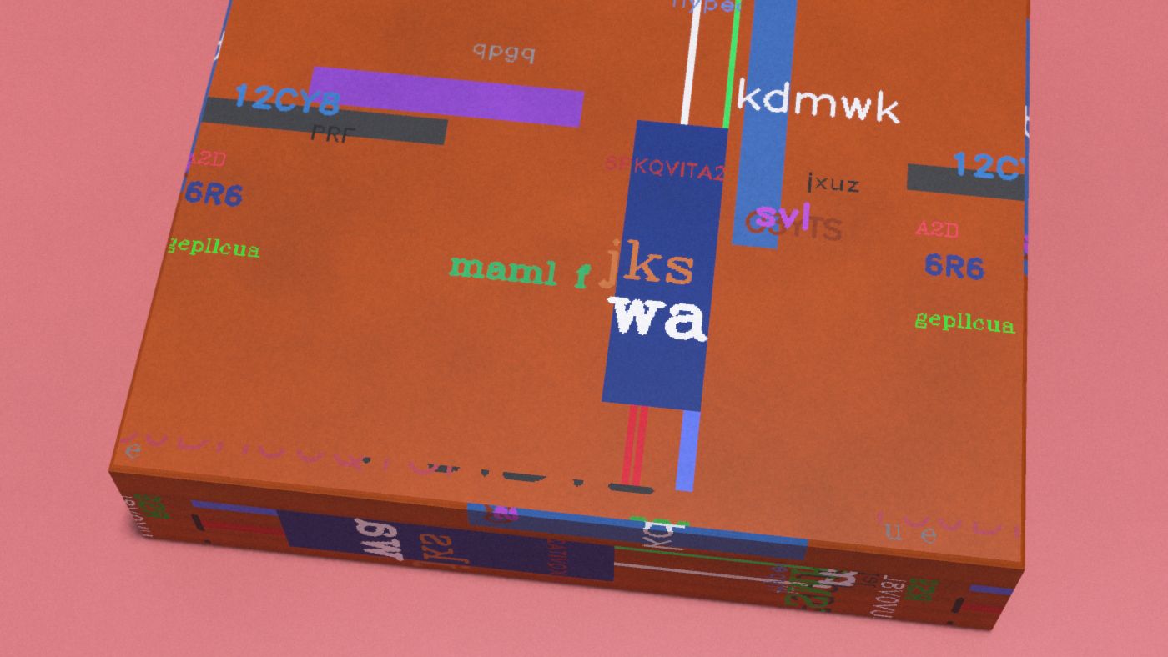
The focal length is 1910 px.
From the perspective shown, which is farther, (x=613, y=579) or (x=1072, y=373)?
(x=1072, y=373)

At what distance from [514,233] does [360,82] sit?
3.9cm

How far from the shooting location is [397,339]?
0.293 m

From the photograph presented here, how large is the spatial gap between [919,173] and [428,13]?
0.284 feet

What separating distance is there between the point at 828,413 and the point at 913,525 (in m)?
0.021

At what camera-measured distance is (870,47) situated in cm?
31.9

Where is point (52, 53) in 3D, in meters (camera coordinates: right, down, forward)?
(-0.098, -0.051, 0.353)

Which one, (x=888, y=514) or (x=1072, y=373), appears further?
(x=1072, y=373)

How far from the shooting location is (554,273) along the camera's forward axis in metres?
0.299

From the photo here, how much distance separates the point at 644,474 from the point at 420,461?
0.033 meters

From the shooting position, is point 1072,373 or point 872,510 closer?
point 872,510

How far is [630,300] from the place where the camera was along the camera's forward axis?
296 mm

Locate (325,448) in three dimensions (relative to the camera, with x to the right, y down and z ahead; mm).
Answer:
(-38, 18, 284)

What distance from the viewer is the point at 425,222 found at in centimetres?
30.3

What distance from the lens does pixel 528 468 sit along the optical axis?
0.927 feet

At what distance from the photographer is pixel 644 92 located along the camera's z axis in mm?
315

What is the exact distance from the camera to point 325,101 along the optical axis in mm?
314

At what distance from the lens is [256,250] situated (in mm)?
301

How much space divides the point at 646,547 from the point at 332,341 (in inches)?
2.26

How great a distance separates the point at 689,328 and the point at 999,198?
0.181 ft

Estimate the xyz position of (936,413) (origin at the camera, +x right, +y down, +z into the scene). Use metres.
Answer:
(0.053, 0.013, 0.287)
